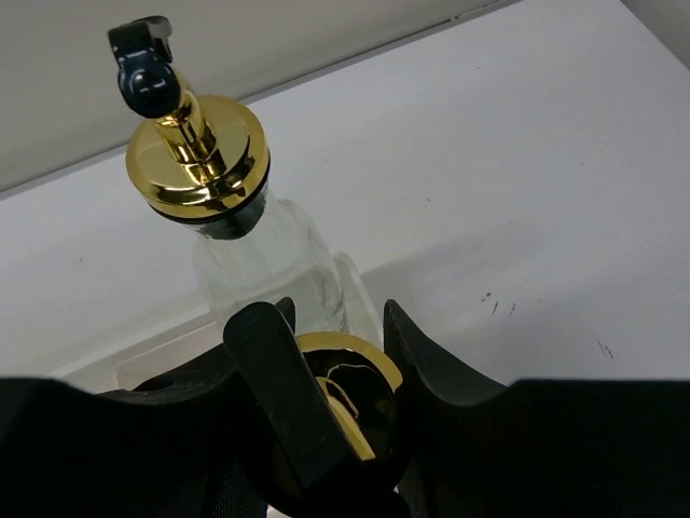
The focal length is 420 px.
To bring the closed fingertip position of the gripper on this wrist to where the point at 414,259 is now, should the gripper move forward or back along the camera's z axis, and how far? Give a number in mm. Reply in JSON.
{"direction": "forward", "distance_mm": 221}

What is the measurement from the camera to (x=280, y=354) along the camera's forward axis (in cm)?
7.5

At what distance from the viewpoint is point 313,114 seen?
437mm

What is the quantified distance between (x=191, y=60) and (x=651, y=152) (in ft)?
1.46

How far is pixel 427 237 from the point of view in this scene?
0.38 m

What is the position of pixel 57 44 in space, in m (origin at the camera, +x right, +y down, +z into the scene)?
(-0.244, -0.173, 0.344)

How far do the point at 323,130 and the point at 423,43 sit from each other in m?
0.15

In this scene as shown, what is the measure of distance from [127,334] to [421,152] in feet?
1.03

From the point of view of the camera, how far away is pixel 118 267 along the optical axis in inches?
15.39

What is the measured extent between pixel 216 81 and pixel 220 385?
1.422 feet

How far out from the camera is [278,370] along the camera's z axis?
73 mm

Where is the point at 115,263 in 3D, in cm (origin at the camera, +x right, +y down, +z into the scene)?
(-22.3, 0.7, 39.2)

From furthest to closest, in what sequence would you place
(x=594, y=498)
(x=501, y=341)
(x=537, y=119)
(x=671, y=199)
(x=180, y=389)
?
1. (x=537, y=119)
2. (x=671, y=199)
3. (x=501, y=341)
4. (x=180, y=389)
5. (x=594, y=498)

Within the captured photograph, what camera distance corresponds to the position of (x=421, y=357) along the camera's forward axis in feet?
0.31

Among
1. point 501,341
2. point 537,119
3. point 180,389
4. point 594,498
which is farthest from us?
point 537,119

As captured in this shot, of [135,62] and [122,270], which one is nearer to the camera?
[135,62]

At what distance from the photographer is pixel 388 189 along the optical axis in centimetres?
39.8

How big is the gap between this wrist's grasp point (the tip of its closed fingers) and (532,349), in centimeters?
24.3

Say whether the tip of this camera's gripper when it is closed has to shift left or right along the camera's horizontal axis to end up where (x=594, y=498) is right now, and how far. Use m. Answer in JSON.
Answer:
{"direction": "right", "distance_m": 0.023}

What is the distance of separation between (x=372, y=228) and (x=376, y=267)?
0.04 m

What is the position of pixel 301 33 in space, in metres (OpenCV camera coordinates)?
(-0.055, -0.227, 0.431)

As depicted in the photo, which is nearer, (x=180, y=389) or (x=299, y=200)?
(x=180, y=389)

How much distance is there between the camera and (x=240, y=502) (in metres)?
0.09

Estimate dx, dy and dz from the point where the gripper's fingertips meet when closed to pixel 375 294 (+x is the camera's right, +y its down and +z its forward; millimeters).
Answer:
(24, 13, 212)

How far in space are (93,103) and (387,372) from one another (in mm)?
440

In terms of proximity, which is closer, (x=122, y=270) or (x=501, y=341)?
(x=501, y=341)

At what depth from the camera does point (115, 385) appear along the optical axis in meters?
0.29
